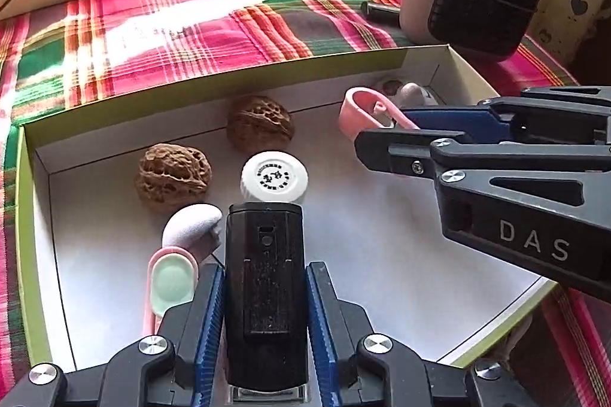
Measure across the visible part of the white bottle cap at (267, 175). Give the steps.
Real size ≈ 2.6 cm
Endpoints: (241, 175), (308, 177)
Apparent size = sqrt((308 - 241)^2 + (177 - 175)^2) = 67 px
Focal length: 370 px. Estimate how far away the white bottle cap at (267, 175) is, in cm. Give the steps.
Depth = focal length * real size / apparent size = 370 * 2.6 / 67 = 14.4 cm
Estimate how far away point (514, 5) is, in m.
0.207
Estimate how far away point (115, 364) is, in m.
0.070
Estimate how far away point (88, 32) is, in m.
0.229
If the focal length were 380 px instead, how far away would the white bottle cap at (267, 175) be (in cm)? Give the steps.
Depth = focal length * real size / apparent size = 380 * 2.6 / 67 = 14.7 cm
